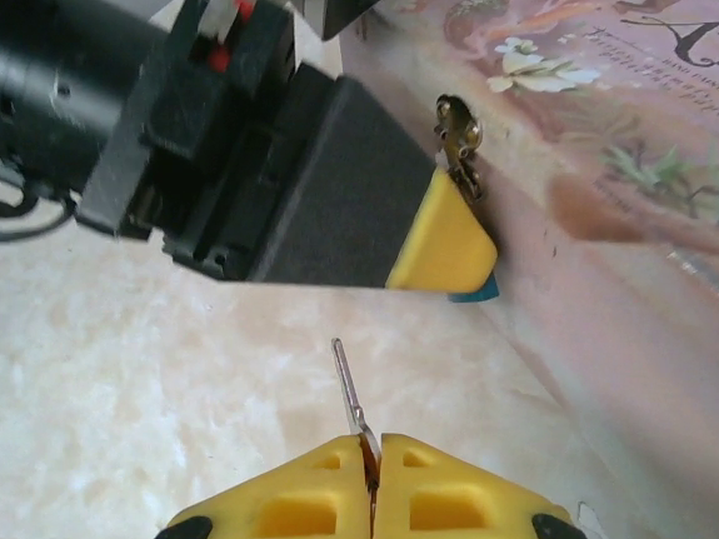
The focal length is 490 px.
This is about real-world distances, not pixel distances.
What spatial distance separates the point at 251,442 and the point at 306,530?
185 millimetres

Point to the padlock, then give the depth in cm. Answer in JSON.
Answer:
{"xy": [475, 295], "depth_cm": 15.8}

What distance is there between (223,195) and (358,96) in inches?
1.68

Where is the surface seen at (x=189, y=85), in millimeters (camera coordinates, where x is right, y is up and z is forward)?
(-36, 39, 105)

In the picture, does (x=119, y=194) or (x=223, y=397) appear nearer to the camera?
(x=119, y=194)

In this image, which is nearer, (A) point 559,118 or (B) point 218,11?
(B) point 218,11

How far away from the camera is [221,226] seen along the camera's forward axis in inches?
5.10

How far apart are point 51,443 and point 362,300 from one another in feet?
0.664

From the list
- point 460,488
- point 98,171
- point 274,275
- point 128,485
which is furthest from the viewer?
point 128,485

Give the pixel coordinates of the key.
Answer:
[350,395]

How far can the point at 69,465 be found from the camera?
27.3 centimetres

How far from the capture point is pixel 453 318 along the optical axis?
24.5 centimetres

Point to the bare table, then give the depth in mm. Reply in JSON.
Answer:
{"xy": [100, 385], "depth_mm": 298}

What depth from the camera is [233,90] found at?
4.32 inches

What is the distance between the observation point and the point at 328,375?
0.251m

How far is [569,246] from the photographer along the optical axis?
12.8 cm

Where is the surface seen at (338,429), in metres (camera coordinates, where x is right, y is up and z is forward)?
(-0.010, -0.076, 0.233)

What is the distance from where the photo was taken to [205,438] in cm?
25.4

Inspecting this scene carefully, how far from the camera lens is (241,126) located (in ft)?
0.408
